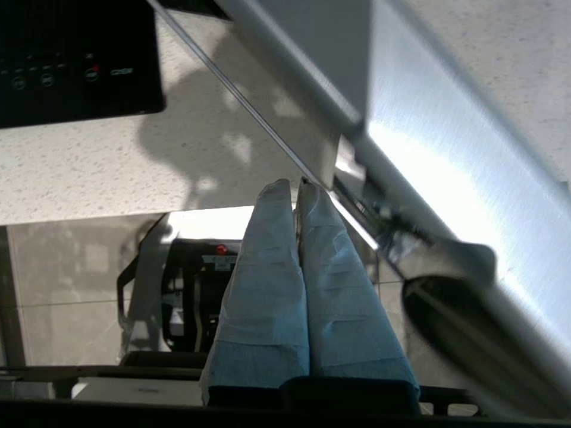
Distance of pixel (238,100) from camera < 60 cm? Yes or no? yes
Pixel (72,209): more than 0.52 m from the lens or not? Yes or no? no
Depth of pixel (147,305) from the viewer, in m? 1.019 m
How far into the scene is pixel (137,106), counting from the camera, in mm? 351 mm
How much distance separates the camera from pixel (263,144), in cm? 36.1 cm
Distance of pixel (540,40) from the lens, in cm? 35.4 cm
